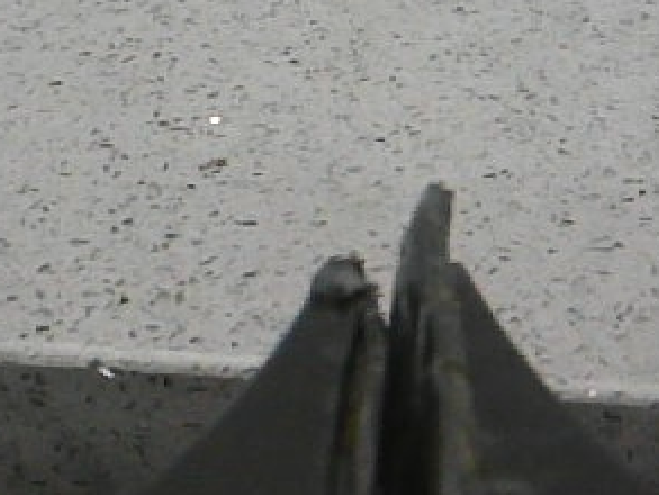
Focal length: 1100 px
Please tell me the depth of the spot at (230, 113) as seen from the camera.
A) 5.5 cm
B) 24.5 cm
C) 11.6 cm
B
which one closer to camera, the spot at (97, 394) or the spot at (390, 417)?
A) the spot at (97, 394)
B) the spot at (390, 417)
B
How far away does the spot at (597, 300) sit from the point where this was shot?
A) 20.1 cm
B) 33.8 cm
A
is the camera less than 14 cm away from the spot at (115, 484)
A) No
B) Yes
A
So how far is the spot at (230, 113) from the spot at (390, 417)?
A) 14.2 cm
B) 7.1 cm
A
